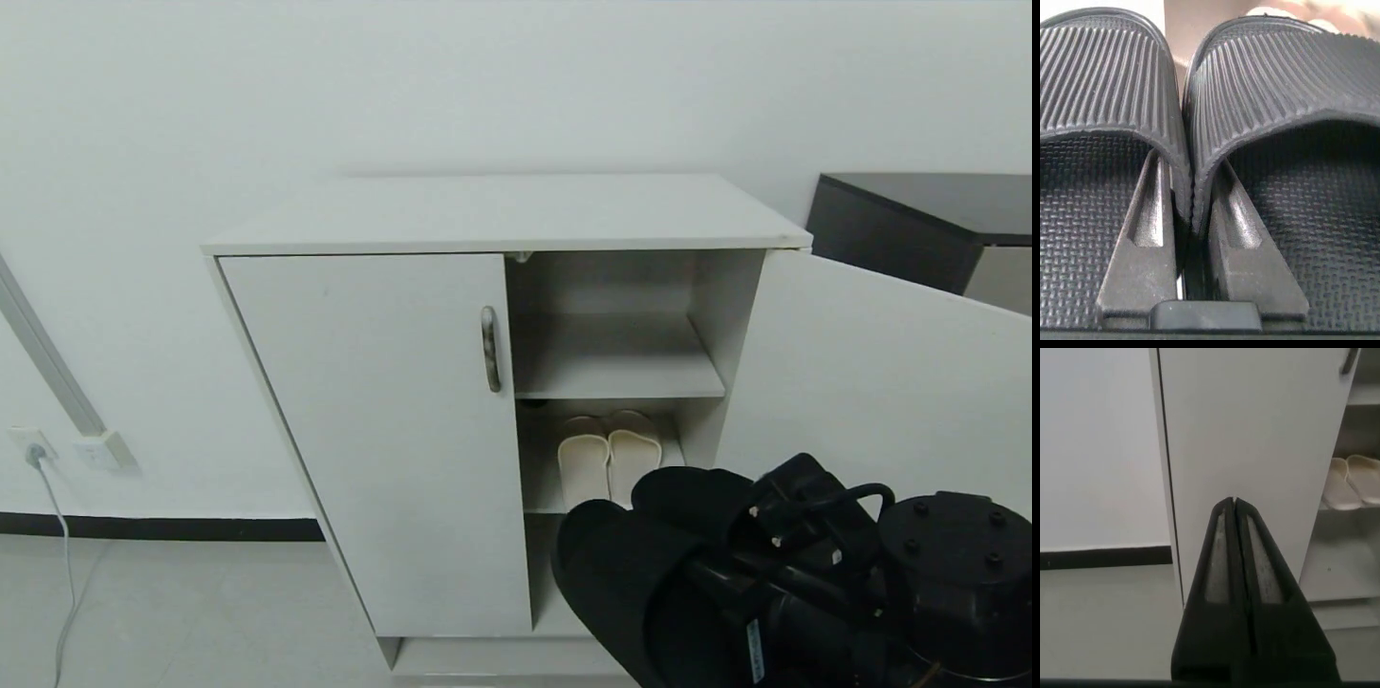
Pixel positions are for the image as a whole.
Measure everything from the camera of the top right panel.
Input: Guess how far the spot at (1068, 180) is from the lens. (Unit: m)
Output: 0.144 m.
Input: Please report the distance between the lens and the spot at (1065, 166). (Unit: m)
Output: 0.150 m.
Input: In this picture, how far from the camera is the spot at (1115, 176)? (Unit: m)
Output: 0.144 m.
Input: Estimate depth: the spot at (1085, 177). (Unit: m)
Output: 0.146 m.
